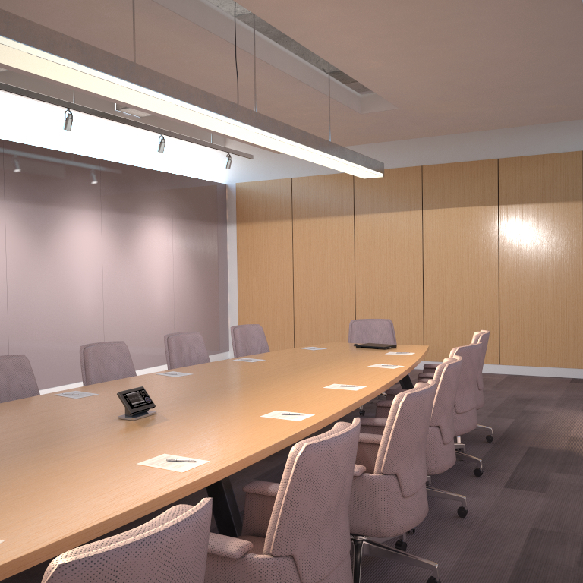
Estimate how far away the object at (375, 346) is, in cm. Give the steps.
Edges: (353, 345), (396, 347)
Actual size ≈ 40.9 cm
Size in the image = √((396 - 353)² + (347 - 345)²) = 43 px
Focal length ≈ 670 px
Distance = focal length · actual size / size in the image = 670 · 40.9 / 43 = 637.3 cm
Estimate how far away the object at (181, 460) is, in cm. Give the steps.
Edges: (166, 459), (196, 461)
Actual size ≈ 11.8 cm
Size in the image = √((196 - 166)² + (461 - 459)²) = 30 px
Distance = focal length · actual size / size in the image = 670 · 11.8 / 30 = 263.5 cm
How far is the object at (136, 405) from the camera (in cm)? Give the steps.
Edges: (117, 392), (155, 413)
Actual size ≈ 22.3 cm
Size in the image = √((155 - 117)² + (413 - 392)²) = 43 px
Distance = focal length · actual size / size in the image = 670 · 22.3 / 43 = 347.5 cm
